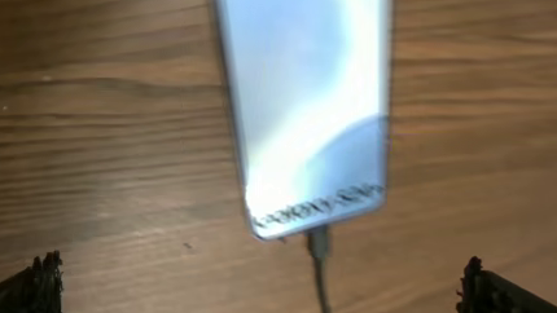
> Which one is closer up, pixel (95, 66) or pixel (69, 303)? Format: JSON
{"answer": "pixel (95, 66)"}
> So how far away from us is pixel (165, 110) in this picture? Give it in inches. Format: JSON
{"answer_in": 7.1}
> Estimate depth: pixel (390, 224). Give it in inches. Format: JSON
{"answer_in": 10.1}
